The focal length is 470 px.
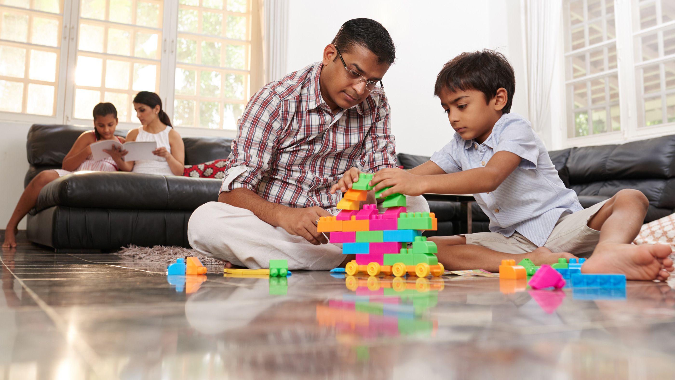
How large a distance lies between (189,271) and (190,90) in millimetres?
3598

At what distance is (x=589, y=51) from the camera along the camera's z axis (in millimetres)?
4520

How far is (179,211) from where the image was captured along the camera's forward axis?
259cm

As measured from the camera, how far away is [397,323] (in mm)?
509

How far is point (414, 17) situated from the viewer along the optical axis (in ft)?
16.8

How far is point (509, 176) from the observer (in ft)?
5.07

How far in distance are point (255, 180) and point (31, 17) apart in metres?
3.57

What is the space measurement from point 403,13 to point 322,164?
13.1 feet

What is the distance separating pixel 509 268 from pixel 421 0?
4697 mm

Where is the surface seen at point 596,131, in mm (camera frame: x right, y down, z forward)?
(2415, -546, 4406)

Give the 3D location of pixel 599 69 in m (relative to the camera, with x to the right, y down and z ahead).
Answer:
(2.45, -1.12, 4.41)

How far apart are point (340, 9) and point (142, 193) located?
3158mm

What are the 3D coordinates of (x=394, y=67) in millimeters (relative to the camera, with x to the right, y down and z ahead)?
(604, -1289, 4988)

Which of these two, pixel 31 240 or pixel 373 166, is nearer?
pixel 373 166

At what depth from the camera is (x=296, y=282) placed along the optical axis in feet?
3.30

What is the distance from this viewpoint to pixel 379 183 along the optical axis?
4.07ft

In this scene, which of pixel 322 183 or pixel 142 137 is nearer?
pixel 322 183

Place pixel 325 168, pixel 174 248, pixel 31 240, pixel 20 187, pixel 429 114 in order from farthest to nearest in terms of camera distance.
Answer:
pixel 429 114, pixel 20 187, pixel 31 240, pixel 174 248, pixel 325 168

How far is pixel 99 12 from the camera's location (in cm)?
410

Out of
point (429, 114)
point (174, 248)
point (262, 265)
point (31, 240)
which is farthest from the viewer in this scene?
point (429, 114)

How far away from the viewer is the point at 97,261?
5.42 feet

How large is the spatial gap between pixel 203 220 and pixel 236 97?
341 centimetres

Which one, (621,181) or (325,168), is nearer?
(325,168)
